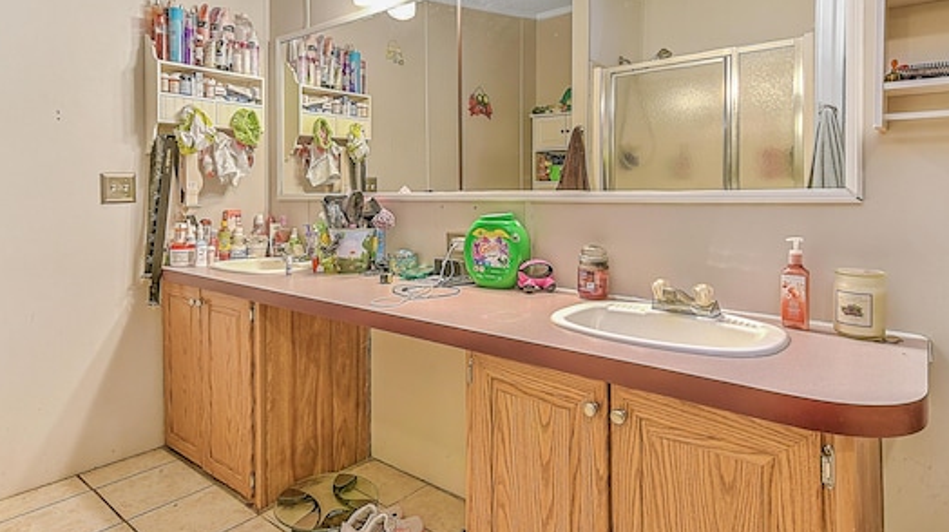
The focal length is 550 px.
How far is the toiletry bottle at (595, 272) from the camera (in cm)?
163.8
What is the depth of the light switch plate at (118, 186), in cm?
241.8
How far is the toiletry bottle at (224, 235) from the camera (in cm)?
265.0
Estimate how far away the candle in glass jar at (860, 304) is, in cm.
119.7
